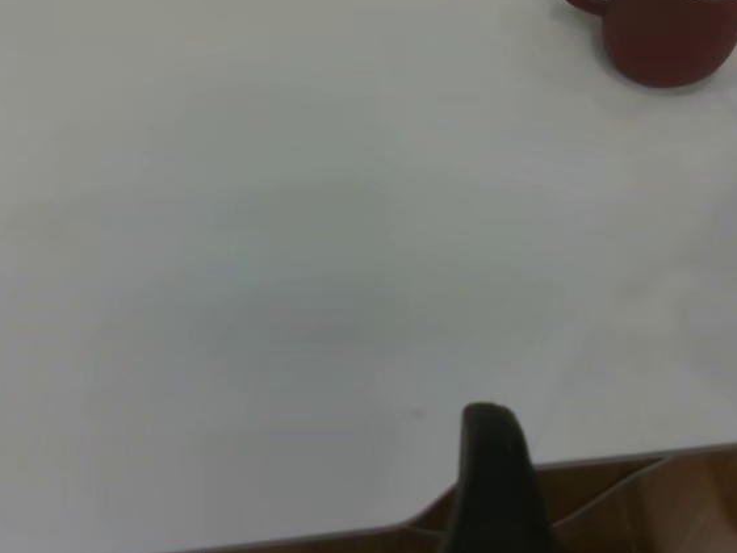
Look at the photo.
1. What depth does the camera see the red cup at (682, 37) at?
It's 54.2 centimetres away.
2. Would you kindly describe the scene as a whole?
A large, pale, mostly empty surface fills most of the view, with a rounded dark red object partly visible at the upper right. A dark gripper finger extends upward from the bottom edge. Beyond the edge of the surface, a brown area is visible at the lower right.
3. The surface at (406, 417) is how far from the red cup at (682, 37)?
It comes to 31.3 centimetres.
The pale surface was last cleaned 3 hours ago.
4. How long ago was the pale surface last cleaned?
3 hours ago
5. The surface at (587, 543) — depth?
That's 131.5 centimetres.
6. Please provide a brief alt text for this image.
Dark red object on a pale surface
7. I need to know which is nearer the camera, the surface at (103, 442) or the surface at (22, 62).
The surface at (103, 442) is nearer.
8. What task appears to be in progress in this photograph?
Possibly approaching an object; the task is unclear.
